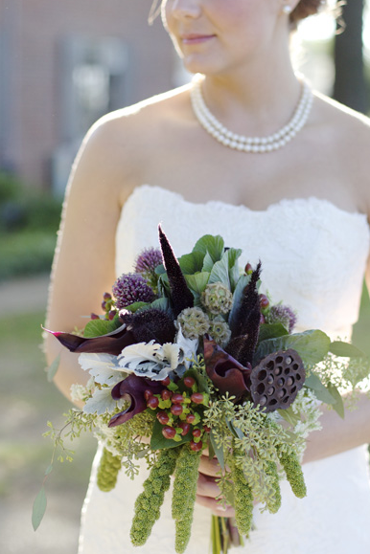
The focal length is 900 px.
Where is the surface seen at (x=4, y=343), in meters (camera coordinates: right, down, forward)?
(-1.71, 0.63, 8.64)

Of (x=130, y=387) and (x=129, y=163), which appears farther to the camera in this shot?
(x=129, y=163)

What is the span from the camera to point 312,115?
252cm

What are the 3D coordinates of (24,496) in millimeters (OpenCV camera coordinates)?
(-953, 1304, 5467)

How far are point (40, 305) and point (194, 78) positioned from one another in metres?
7.84

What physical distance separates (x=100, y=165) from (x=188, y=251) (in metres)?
0.33

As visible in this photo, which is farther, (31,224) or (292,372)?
(31,224)

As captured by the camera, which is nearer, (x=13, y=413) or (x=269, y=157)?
(x=269, y=157)

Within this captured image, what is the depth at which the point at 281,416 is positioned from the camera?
1819 mm

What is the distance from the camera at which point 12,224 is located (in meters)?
14.2

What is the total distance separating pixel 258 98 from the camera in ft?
8.21

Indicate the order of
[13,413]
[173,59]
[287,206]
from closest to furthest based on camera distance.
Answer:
1. [287,206]
2. [13,413]
3. [173,59]

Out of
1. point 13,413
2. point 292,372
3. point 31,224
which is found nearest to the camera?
point 292,372

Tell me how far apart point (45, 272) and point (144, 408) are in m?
10.6

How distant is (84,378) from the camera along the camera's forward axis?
2287mm

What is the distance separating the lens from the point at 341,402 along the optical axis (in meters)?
1.88

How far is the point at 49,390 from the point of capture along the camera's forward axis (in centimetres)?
730

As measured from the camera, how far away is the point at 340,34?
397 inches

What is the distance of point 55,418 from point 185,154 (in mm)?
4452

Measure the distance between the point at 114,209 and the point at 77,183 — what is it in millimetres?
123

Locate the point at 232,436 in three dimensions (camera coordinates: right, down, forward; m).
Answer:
(0.09, 0.31, 1.74)

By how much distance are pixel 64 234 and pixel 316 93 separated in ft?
2.80

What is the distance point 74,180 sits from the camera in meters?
2.45
